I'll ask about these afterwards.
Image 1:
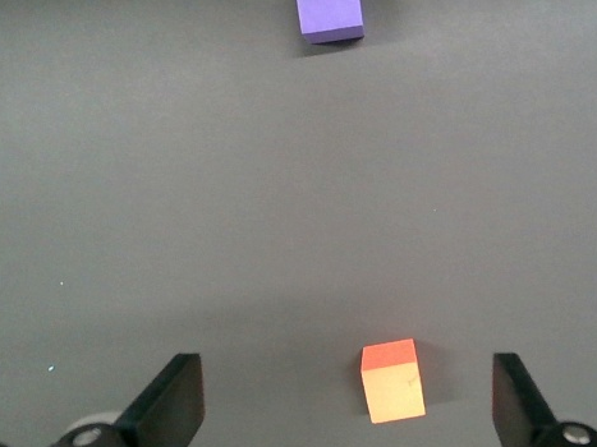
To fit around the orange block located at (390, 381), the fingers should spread 0.06 meters.
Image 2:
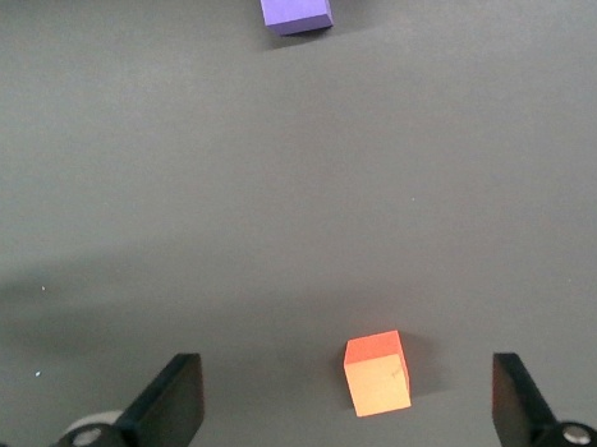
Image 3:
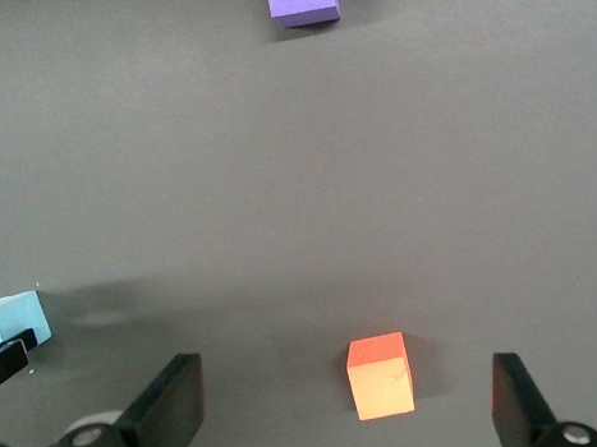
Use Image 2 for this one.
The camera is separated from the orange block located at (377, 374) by 0.53 meters.
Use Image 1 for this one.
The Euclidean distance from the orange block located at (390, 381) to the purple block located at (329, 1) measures 0.40 meters.
